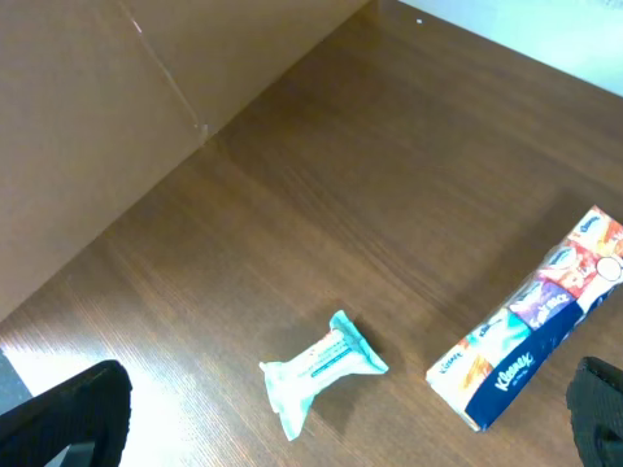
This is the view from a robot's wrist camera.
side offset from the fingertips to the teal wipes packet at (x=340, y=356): left: 1.0 inches
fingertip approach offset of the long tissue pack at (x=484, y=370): 9.2 inches
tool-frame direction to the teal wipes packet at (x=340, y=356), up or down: down
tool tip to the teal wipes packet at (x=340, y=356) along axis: 10.5 inches
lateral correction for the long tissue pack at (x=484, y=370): right
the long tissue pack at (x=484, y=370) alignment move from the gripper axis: right: 4.5 inches, down: 8.8 inches
